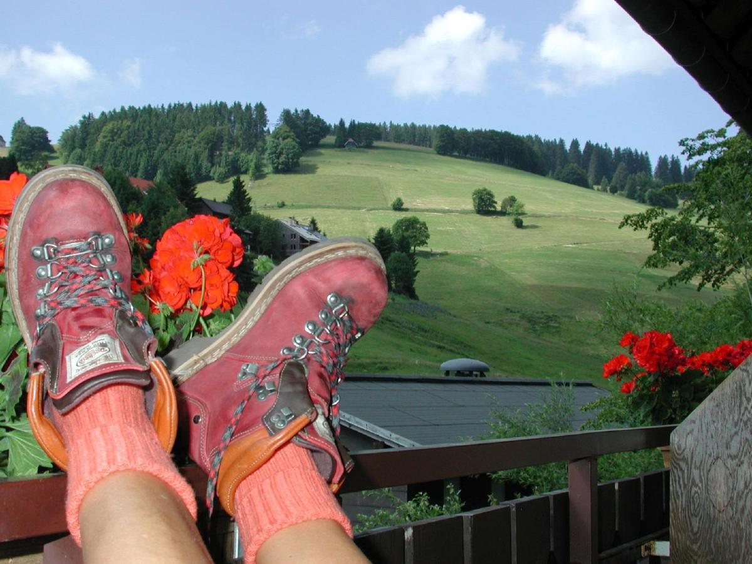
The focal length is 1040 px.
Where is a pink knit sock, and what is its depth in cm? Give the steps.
Position in the image: (113, 447)
Edges: (76, 406), (193, 517)
Size in the image = sqrt((193 - 76)**2 + (517 - 406)**2) = 161 px
Real size ~ 13.1 cm
Depth = focal length * real size / size in the image = 1040 * 13.1 / 161 = 84.6 cm
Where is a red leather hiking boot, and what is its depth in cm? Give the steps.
Position in the image: (78, 303)
Edges: (52, 168), (66, 465)
Size in the image = sqrt((66 - 52)**2 + (465 - 168)**2) = 297 px
Real size ~ 24.9 cm
Depth = focal length * real size / size in the image = 1040 * 24.9 / 297 = 87.2 cm
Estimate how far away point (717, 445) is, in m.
1.019
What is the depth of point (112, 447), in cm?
84.2
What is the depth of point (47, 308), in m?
0.864
